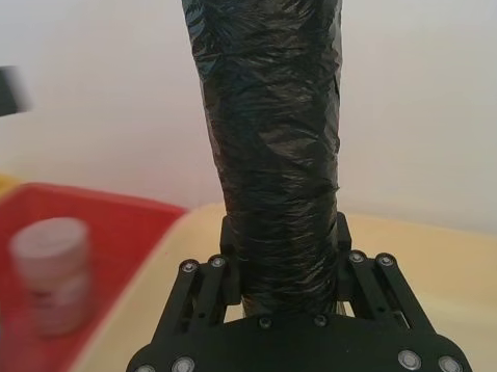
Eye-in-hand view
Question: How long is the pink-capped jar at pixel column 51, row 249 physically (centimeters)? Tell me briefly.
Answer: Looks like 8.4 cm.

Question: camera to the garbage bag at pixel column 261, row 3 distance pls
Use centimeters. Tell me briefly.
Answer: Estimated at 10.1 cm.

